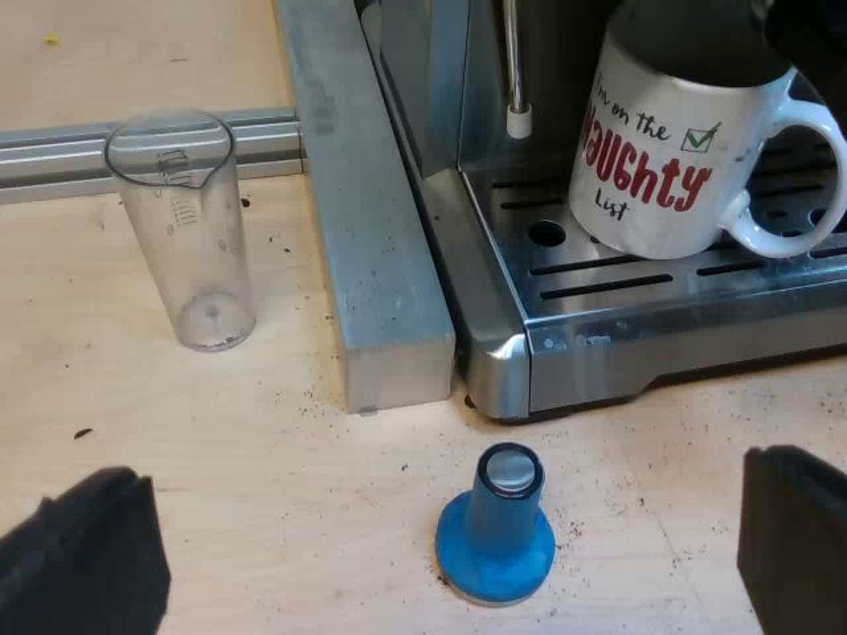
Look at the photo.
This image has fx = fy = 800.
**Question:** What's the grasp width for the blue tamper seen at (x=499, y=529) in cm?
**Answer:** approximately 4.7 centimetres

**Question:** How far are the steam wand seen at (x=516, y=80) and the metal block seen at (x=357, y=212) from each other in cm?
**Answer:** approximately 9.9 centimetres

